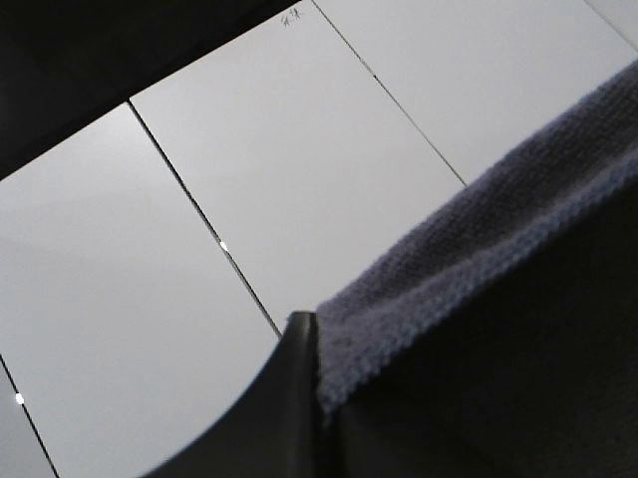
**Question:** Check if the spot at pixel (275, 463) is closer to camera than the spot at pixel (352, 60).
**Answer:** yep

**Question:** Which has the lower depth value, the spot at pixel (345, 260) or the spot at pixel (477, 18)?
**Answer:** the spot at pixel (345, 260)

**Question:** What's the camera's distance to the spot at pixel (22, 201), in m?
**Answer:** approx. 0.843 metres

